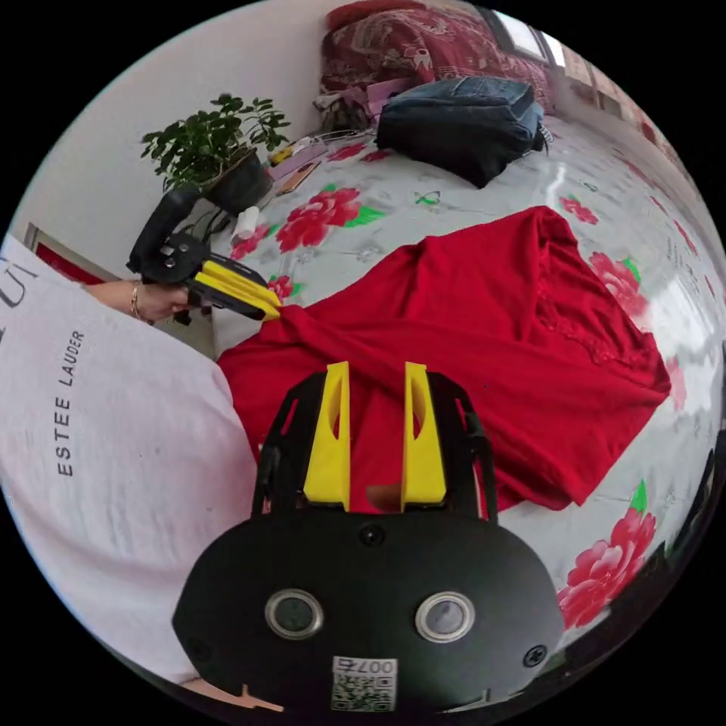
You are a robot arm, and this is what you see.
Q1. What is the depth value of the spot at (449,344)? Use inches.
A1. 8 inches.

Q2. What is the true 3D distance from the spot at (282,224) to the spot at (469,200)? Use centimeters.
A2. 42 centimeters.

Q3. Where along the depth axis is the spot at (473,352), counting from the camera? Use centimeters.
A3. 20 centimeters.

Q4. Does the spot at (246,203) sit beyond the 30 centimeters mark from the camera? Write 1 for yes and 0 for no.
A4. 1

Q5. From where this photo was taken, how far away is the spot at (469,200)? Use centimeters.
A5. 27 centimeters.

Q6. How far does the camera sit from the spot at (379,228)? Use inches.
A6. 12 inches.

